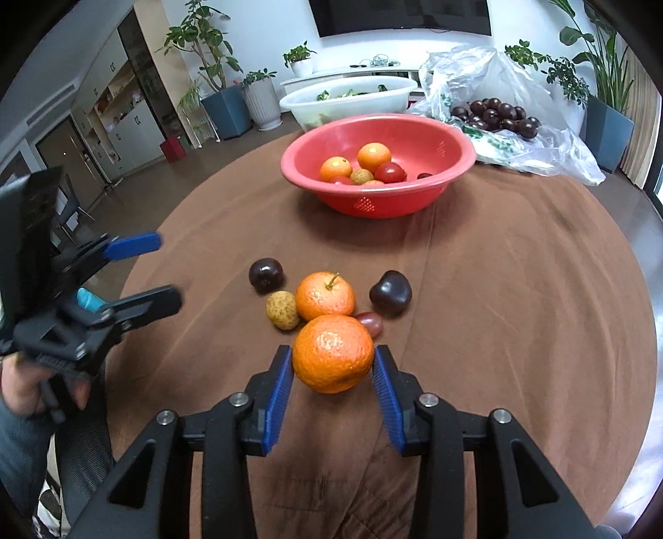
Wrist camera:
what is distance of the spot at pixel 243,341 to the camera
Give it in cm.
about 18.4 cm
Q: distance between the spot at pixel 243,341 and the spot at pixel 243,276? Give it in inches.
about 2.7 in
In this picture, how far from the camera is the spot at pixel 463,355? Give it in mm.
about 144 mm
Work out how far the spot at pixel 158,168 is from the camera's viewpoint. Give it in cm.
about 244.2 cm
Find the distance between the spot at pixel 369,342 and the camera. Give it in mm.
about 121 mm
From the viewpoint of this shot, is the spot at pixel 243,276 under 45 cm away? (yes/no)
yes
